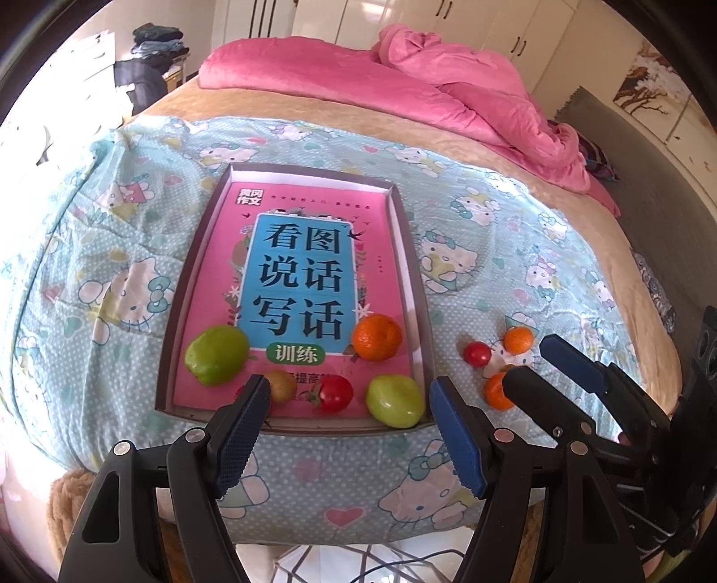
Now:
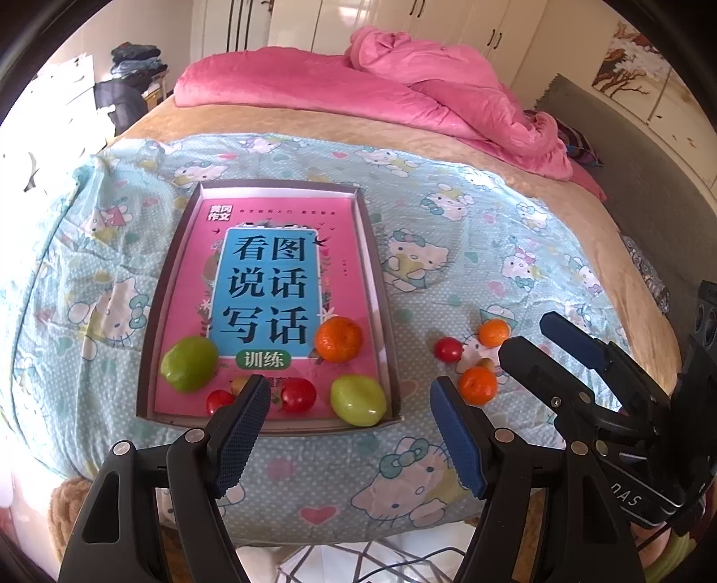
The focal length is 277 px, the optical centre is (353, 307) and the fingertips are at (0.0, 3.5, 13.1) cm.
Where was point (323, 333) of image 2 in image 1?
[363, 330]
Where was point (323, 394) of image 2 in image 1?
[358, 393]
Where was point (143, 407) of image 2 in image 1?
[161, 399]
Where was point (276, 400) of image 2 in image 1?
[311, 398]
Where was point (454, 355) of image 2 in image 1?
[483, 360]
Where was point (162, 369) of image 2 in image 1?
[187, 359]
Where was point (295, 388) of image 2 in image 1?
[333, 386]
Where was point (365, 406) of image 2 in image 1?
[404, 407]
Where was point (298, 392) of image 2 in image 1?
[335, 390]
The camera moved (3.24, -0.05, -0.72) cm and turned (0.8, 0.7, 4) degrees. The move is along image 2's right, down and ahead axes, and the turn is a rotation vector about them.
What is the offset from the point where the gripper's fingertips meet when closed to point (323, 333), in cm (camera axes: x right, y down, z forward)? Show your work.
Match in image 1: (363, 330)
Lens distortion: small
With the camera's turn undone = (363, 330) rotated by (-0.8, -0.7, -4) degrees = (361, 333)
Disparity in x = 361 - 323 = 38 px
Pixels from centre = 361 - 353 = 8 px
Depth = (focal length * move right - pixels from centre * move ahead) / disparity = (277 * 3.24 - 8 * (-0.72)) / 38 = (897.48 - (-5.76)) / 38 = 903.24 / 38 = 23.8 cm
Right of the camera = (x - centre x) * depth / focal length = (323 - 353) * 23.8 / 277 = -2.6 cm
Down from the camera = (y - centre y) * depth / focal length = (333 - 307) * 23.8 / 277 = 2.2 cm
From the fingertips = (right, down, depth) - fingertips = (-2.6, 2.2, 23.8) - (0.0, 3.5, 13.1) = (-2.6, -1.3, 10.7) cm
Between the fingers? no
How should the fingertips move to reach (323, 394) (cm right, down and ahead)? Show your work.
Match in image 1: (358, 393)
Lens distortion: small
With the camera's turn undone = (358, 393) rotated by (-0.8, -0.7, -4) degrees = (361, 397)
Disparity in x = 361 - 323 = 38 px
Pixels from centre = 361 - 353 = 8 px
Depth = (focal length * move right - pixels from centre * move ahead) / disparity = (277 * 3.24 - 8 * (-0.72)) / 38 = (897.48 - (-5.76)) / 38 = 903.24 / 38 = 23.8 cm
Right of the camera ≈ -2.7 cm
Down from the camera ≈ 7.8 cm
From the fingertips = (right, down, depth) - fingertips = (-2.7, 7.8, 23.8) - (0.0, 3.5, 13.1) = (-2.7, 4.3, 10.7) cm
Between the fingers? no
